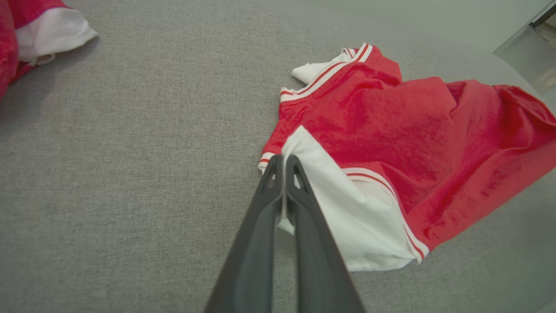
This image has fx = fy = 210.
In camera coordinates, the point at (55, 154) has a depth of 5.5 inches.
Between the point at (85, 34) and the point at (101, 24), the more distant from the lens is the point at (101, 24).
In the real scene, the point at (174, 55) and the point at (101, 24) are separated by 3.4 inches, point to point.
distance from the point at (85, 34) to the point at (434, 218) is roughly 13.4 inches
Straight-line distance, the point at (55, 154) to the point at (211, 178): 4.3 inches.
